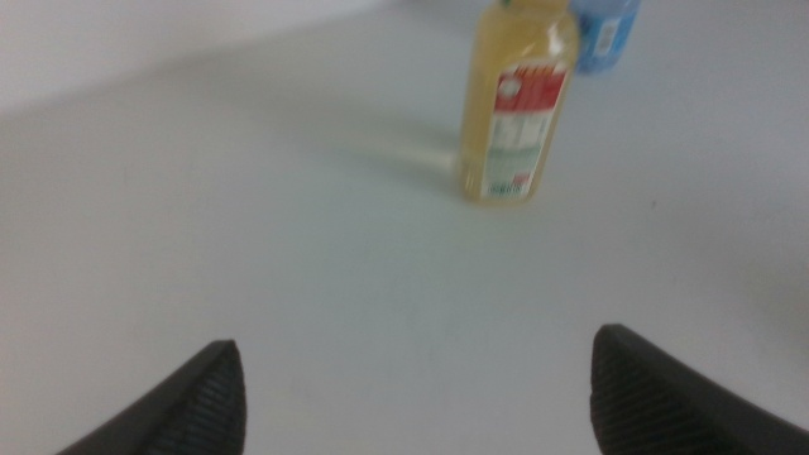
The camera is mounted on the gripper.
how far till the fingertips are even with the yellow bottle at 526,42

0.244 meters

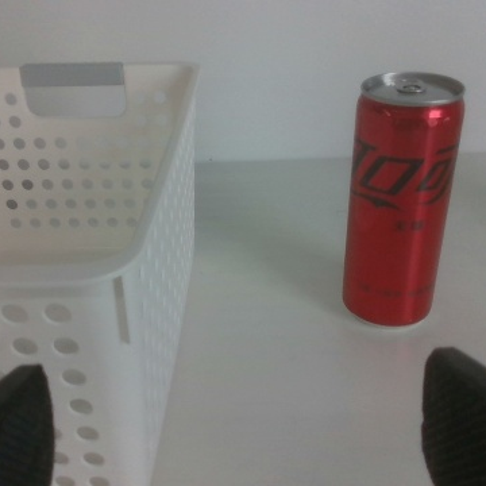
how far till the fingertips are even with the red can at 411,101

0.200 meters

